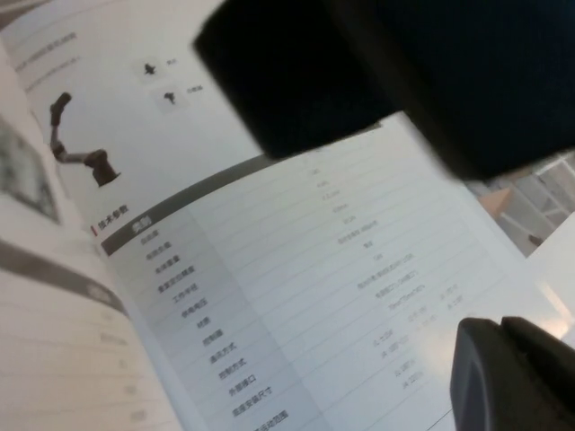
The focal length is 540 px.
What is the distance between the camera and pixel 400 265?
256mm

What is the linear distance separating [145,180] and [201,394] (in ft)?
0.336

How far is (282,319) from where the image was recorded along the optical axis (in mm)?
237

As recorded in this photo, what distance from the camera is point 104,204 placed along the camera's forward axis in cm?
25.9

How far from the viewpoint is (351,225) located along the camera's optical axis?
0.856 feet

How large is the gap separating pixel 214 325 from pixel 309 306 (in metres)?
0.042

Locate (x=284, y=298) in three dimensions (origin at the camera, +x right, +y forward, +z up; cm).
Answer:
(0.0, 24.0, -3.4)

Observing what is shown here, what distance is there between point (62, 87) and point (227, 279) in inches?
5.39

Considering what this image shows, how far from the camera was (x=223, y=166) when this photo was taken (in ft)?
0.860

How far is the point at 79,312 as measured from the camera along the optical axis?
0.249m

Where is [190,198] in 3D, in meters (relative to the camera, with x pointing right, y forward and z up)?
(-0.044, 0.253, 0.011)

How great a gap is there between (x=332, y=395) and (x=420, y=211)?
102 mm

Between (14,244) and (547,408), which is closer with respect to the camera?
(547,408)

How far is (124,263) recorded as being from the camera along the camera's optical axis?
0.818 ft

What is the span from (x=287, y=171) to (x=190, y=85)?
0.070m

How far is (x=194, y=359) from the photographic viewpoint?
23.6 cm

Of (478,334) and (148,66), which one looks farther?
(148,66)

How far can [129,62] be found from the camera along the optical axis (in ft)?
0.940

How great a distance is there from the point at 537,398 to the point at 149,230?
198 mm

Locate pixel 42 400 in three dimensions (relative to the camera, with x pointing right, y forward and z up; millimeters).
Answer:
(-101, 229, -75)

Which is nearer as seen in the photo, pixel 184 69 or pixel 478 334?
pixel 478 334
